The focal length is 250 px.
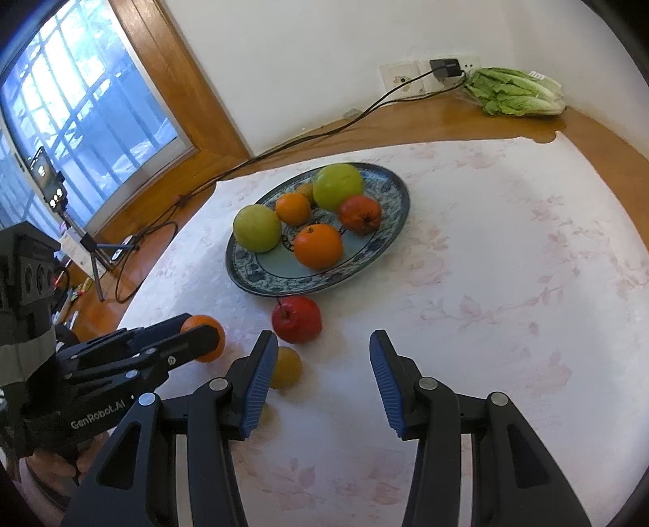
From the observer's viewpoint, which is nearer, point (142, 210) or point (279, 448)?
point (279, 448)

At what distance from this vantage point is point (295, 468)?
107 millimetres

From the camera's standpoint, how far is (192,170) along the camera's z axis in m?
0.47

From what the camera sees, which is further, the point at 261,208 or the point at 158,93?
the point at 158,93

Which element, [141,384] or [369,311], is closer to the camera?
[141,384]

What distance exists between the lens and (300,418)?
0.416 feet

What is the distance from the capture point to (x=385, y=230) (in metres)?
0.19

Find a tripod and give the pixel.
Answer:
[45,178]

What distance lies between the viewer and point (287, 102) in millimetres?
424

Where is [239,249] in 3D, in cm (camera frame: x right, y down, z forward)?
(-8.4, -2.1, 23.3)

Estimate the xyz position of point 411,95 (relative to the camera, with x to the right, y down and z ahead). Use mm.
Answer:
(185, -381, 422)

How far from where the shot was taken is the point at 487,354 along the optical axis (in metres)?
0.11

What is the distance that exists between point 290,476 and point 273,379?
0.06 meters

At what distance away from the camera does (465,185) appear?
0.20 metres

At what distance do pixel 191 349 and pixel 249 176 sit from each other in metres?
0.35

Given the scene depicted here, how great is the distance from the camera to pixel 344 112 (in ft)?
1.50

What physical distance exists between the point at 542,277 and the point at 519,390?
0.08 m

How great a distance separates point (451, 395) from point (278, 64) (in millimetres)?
550
